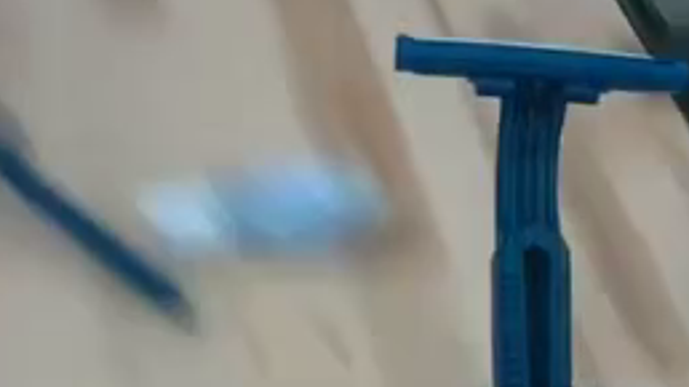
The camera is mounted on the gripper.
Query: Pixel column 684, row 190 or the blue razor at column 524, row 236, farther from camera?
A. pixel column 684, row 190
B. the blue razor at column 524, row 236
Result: A
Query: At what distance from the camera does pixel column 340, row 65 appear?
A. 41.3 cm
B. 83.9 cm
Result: A
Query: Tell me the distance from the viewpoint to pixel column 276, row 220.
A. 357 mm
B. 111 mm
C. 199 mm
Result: A
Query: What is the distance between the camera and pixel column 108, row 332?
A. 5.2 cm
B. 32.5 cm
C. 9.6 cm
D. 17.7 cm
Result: B
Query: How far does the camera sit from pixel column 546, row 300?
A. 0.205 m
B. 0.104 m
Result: B
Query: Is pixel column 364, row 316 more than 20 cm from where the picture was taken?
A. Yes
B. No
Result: A
